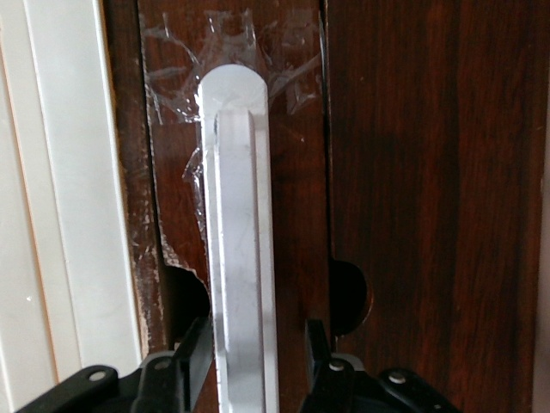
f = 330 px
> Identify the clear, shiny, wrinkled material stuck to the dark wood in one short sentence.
It is clear adhesive tape.
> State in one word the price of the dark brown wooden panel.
Unknown
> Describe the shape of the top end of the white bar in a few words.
Rounded, like a half circle
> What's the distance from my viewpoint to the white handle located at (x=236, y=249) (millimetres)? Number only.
132
